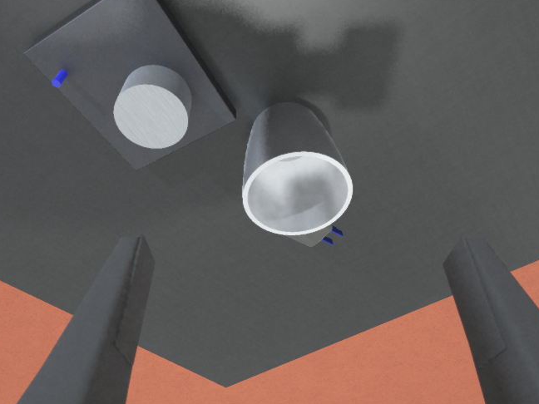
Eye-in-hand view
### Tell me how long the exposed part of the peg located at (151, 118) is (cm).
3

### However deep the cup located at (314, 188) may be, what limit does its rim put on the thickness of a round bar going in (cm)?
6

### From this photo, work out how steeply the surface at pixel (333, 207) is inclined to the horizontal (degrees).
89

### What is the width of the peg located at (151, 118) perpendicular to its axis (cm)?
4

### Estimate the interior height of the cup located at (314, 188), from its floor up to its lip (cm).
7

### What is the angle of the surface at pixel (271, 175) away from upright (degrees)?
9

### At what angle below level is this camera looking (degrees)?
48

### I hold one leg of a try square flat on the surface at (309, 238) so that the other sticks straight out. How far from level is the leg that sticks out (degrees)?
89

